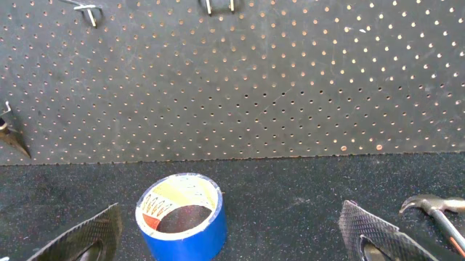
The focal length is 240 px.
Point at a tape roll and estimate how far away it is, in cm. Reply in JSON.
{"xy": [179, 209], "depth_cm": 29.8}
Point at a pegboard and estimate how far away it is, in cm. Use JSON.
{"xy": [289, 78], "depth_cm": 31.7}
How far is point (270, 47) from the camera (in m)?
0.30
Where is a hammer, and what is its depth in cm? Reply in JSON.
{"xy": [433, 204], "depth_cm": 25.5}
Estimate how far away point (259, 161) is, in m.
0.37
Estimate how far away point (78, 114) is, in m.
0.37
